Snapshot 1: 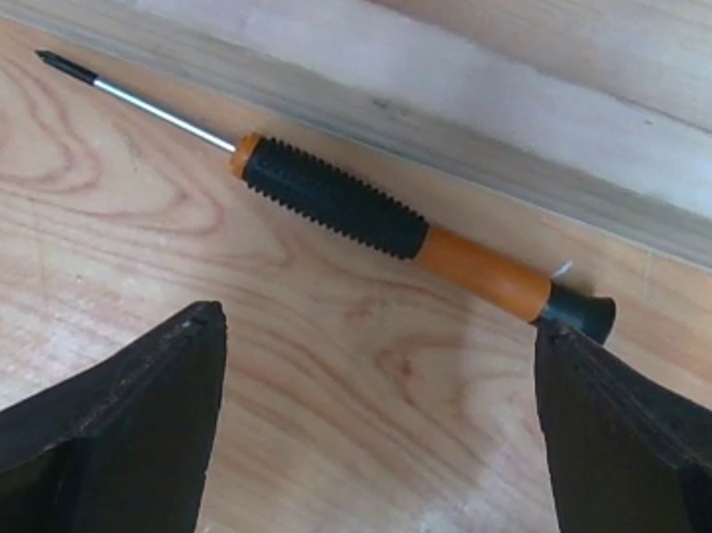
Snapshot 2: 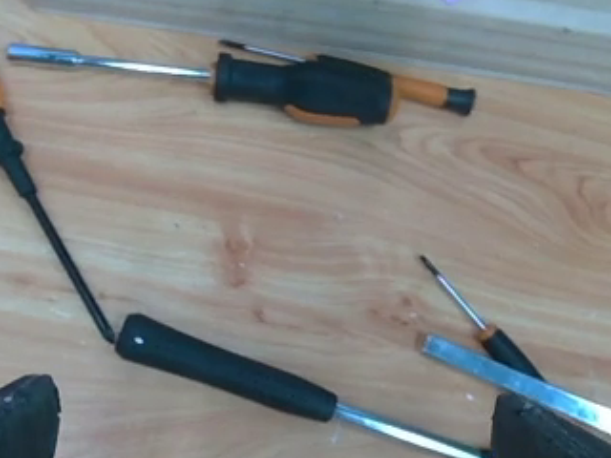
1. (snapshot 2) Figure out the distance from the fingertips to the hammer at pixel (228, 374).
198mm
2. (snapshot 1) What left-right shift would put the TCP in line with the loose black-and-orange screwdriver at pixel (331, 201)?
11mm left
